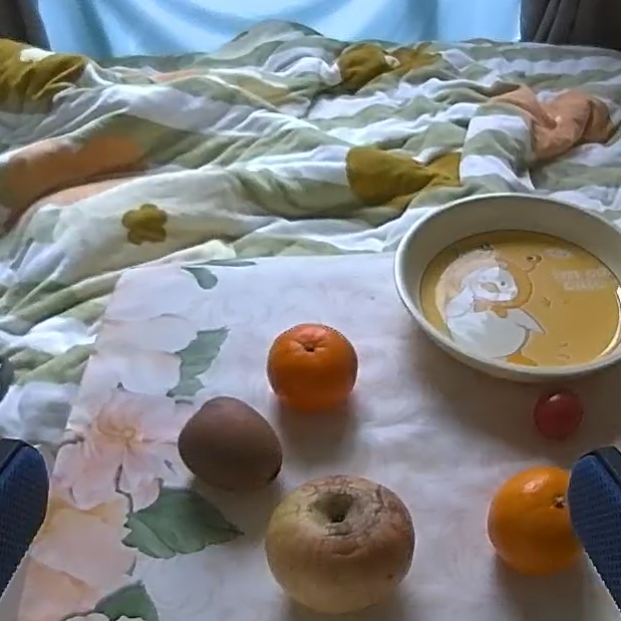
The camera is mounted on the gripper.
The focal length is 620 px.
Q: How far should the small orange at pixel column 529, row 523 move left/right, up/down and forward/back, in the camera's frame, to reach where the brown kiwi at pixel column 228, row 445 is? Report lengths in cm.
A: 15.4 centimetres left, 2.6 centimetres up and 6.4 centimetres forward.
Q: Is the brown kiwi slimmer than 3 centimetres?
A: No.
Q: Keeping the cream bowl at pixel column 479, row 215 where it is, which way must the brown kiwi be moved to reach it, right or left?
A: Right.
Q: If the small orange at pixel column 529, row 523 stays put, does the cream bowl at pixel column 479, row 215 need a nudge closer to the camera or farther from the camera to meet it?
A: Closer.
